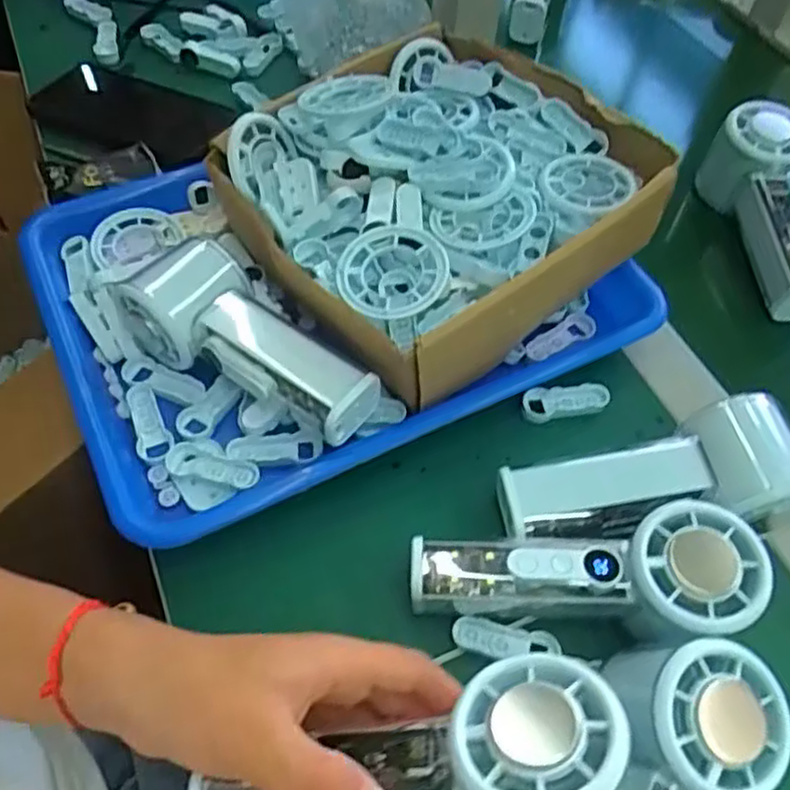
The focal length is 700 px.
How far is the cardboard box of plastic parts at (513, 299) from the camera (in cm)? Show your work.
Edges: (299, 303), (577, 83)
True size ≈ 21.5 cm
Size in pixels = sqrt((577 - 299)^2 + (303 - 83)^2) = 355 px
Depth = focal length * true size / size in pixels = 700 * 21.5 / 355 = 42.4 cm
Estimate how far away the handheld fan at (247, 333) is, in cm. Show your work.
Edges: (145, 266), (349, 440)
True size ≈ 14.5 cm
Size in pixels = sqrt((349 - 145)^2 + (440 - 266)^2) = 268 px
Depth = focal length * true size / size in pixels = 700 * 14.5 / 268 = 37.9 cm
